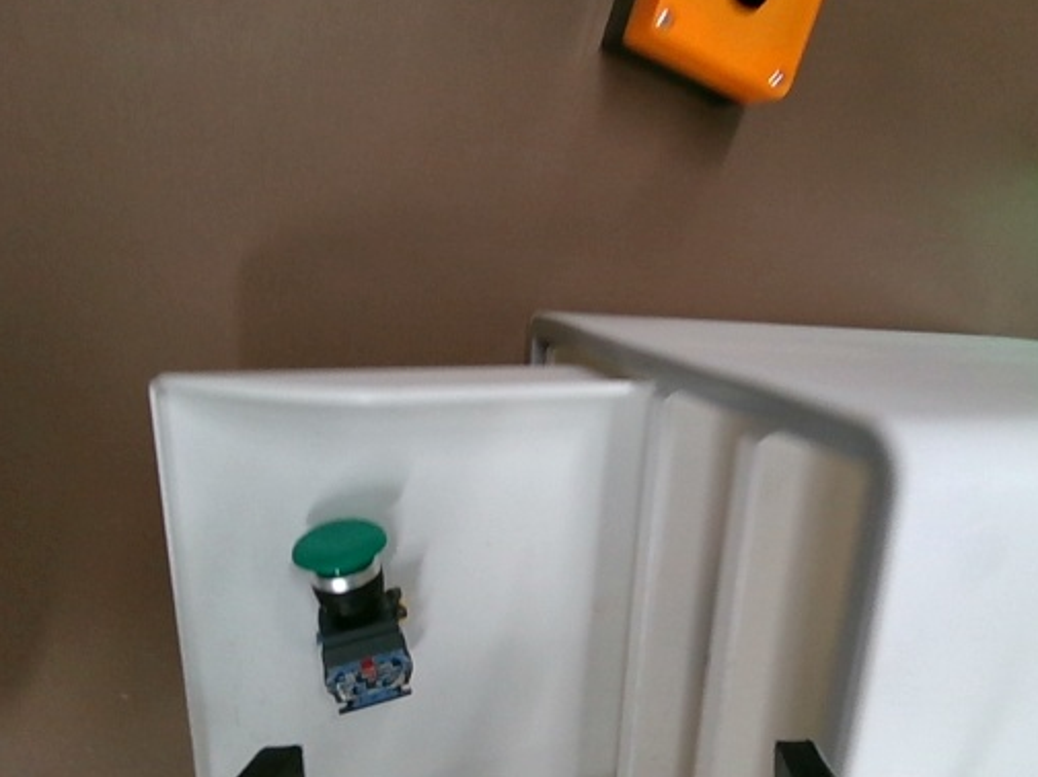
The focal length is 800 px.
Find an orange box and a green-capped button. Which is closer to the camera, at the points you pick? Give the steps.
Orange box: at (726, 31), depth ≈ 35.9 cm
Green-capped button: at (338, 547), depth ≈ 32.4 cm
Compare the depths: 32.4 < 35.9
Closer: green-capped button
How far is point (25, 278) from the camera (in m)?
0.35
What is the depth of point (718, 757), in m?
0.27
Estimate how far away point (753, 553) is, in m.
0.24
